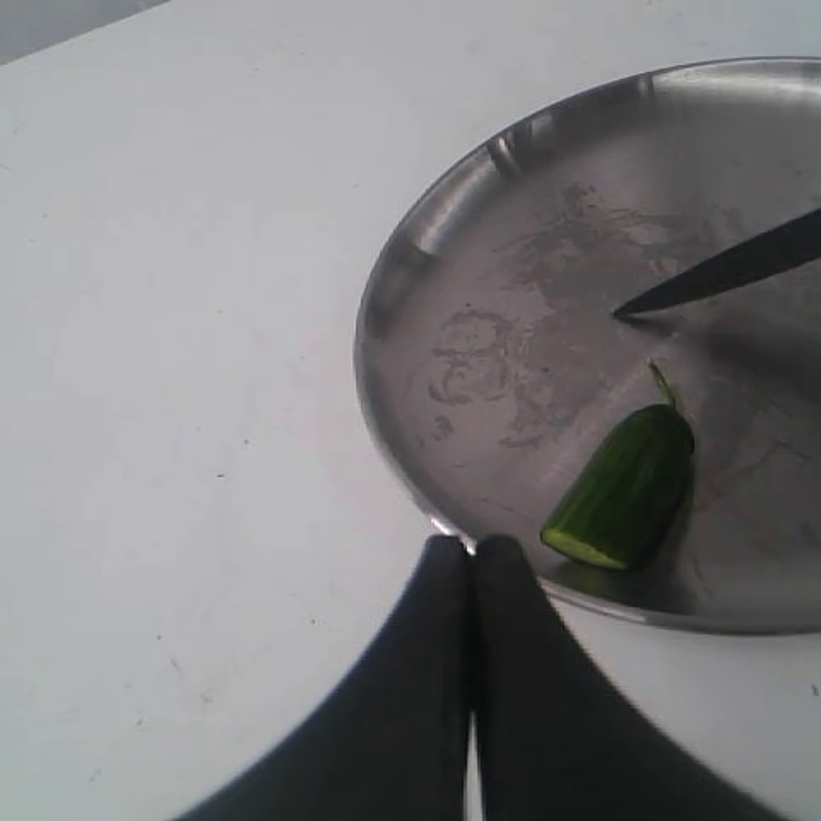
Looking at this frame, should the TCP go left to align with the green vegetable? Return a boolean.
false
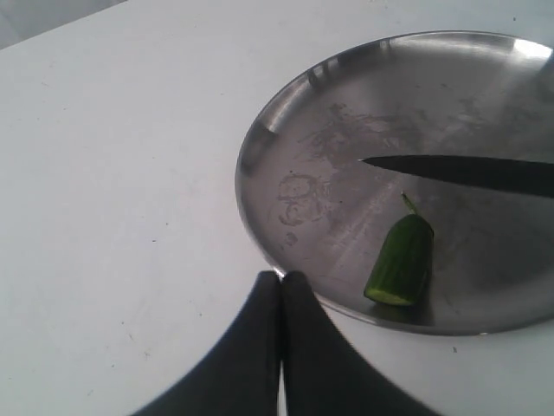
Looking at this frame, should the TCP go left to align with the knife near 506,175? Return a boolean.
false
